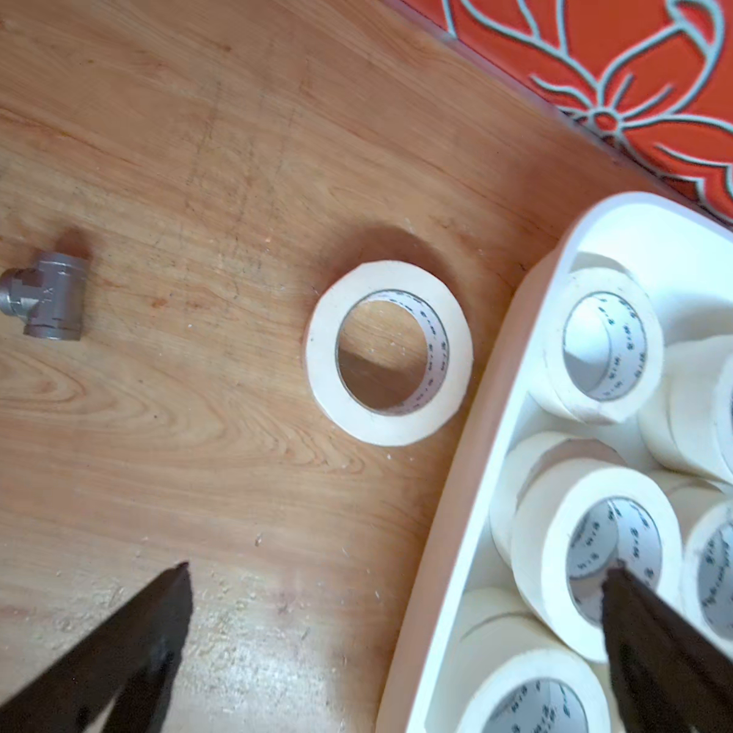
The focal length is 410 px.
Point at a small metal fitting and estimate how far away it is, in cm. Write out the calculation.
Pixel: (40, 294)
Opposite edges: (35, 337), (44, 252)
Size in pixels = √((44 - 35)² + (337 - 252)²) = 85 px
Physical size ≈ 4.5 cm
Depth = focal length × physical size / size in pixels = 410 × 4.5 / 85 = 21.7 cm
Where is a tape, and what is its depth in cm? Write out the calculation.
Pixel: (390, 281)
Opposite edges: (338, 282), (439, 427)
Size in pixels = √((439 - 338)² + (427 - 282)²) = 177 px
Physical size ≈ 11.5 cm
Depth = focal length × physical size / size in pixels = 410 × 11.5 / 177 = 26.6 cm
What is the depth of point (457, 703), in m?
0.248
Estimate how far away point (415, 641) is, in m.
0.248
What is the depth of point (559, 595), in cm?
26.2
